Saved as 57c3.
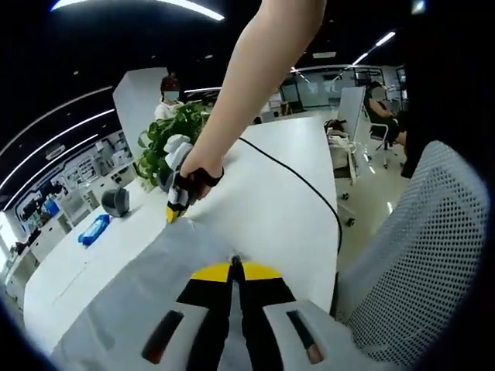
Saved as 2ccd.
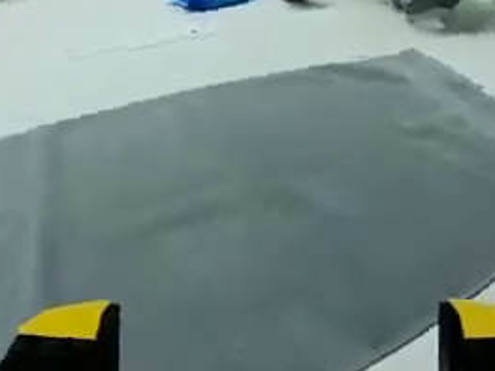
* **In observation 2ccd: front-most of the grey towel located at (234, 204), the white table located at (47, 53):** the grey towel
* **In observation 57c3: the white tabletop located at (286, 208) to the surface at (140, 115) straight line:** 3.393 meters
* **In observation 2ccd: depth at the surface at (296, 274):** 0.262 meters
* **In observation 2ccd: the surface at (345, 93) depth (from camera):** 0.442 meters
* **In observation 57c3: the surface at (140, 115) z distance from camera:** 2.504 meters
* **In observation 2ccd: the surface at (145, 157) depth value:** 0.361 meters
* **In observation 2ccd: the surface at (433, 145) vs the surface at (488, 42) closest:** the surface at (433, 145)
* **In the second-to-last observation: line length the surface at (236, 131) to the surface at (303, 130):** 0.802 meters
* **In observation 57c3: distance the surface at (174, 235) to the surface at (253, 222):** 0.182 meters
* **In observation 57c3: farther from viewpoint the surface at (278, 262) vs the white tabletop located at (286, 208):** the white tabletop located at (286, 208)
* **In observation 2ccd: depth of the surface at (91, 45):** 0.580 meters
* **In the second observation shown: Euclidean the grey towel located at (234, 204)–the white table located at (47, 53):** 0.466 meters
